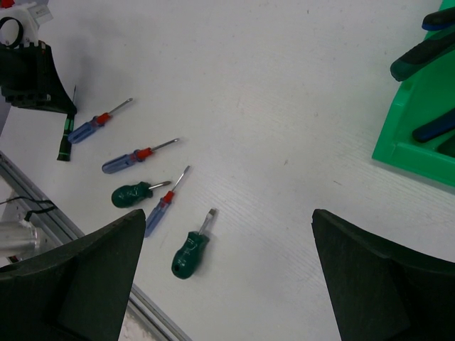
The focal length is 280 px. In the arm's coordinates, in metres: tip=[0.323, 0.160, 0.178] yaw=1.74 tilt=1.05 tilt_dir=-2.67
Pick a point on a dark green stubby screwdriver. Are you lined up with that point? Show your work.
Dark green stubby screwdriver: pixel (188, 257)
Where the gripper would land if lowered straight down: (304, 212)
Error right in the image ≈ -0.140 m
Error up in the image ≈ -0.054 m
Image right, in the arm's axes = (cos(yaw), sin(yaw)) = (cos(1.74), sin(1.74)) = (-0.168, 0.986)
Image up, in the arm's axes = (-sin(yaw), cos(yaw)) = (-0.986, -0.168)
Move = error right × image right + error up × image up = -0.140 × (-0.168, 0.986) + (-0.054) × (-0.986, -0.168) = (0.077, -0.129) m
Target = tip + move = (0.323, 0.160) + (0.077, -0.129) = (0.400, 0.031) m
Distance to move = √(0.077² + (-0.129)²) = 0.150 m
Lined up (within 0.02 m)? 0.150 ≥ 0.02, so no
